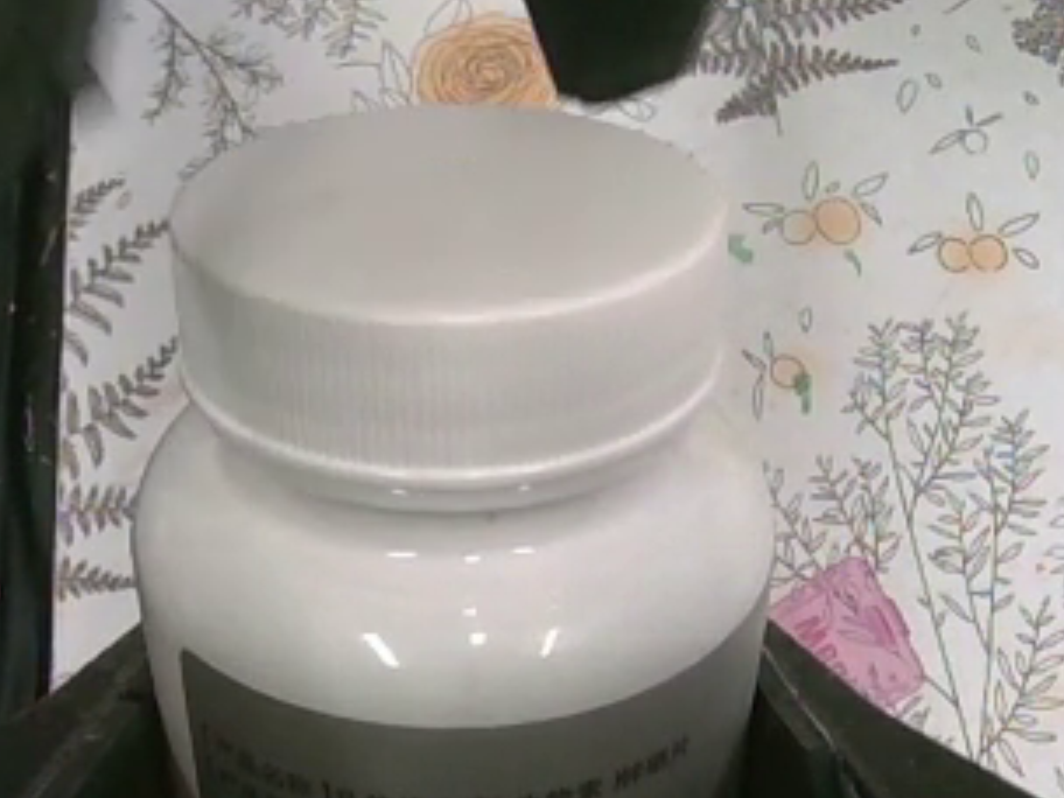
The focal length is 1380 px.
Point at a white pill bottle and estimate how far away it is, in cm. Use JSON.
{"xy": [460, 719], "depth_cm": 9.0}
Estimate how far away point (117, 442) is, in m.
0.336
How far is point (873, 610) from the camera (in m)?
0.256
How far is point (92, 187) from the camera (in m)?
0.363
